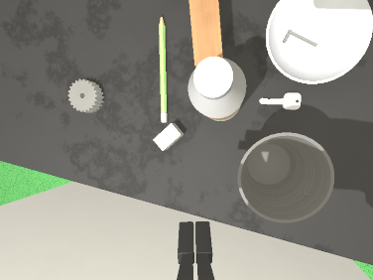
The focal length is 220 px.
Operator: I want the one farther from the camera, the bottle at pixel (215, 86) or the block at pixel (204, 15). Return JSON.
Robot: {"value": "block"}
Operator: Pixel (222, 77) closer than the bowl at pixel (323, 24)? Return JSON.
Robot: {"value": true}
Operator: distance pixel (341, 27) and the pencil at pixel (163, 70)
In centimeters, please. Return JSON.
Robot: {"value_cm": 22.8}
